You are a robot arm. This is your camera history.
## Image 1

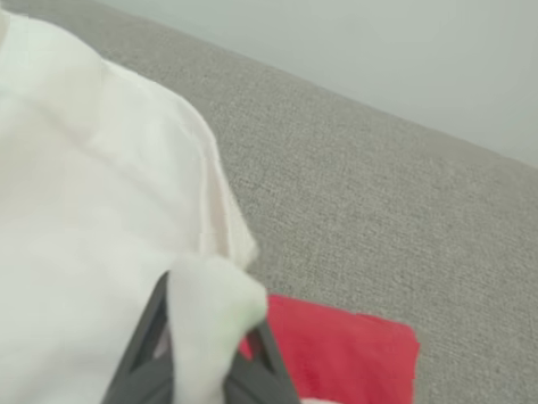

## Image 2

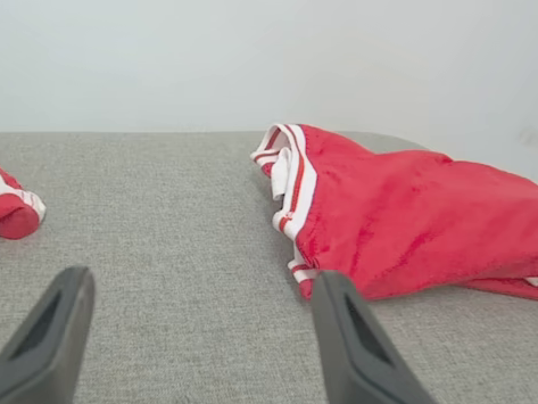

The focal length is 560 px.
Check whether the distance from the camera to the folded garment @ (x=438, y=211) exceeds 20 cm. yep
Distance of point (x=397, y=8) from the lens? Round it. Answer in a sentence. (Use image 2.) The distance between the lens and point (x=397, y=8) is 66 cm.
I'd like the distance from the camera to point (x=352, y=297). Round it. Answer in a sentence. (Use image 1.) The estimated depth of point (x=352, y=297) from the camera is 24 cm.
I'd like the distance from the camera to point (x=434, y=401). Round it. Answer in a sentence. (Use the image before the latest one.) The camera is separated from point (x=434, y=401) by 21 cm.
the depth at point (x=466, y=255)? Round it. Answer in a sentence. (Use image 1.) From the lens, point (x=466, y=255) is about 29 cm away.
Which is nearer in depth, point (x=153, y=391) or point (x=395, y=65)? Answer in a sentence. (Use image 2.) Between point (x=153, y=391) and point (x=395, y=65), the one closer to the camera is point (x=153, y=391).
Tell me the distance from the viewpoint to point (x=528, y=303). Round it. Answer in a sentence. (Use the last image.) Relative to the camera, point (x=528, y=303) sits at a depth of 32 cm.
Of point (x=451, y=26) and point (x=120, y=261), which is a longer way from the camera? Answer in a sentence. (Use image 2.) Of the two, point (x=451, y=26) and point (x=120, y=261), the farther is point (x=451, y=26).
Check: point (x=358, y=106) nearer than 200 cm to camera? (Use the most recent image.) yep
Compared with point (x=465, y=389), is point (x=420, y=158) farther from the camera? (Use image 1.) yep
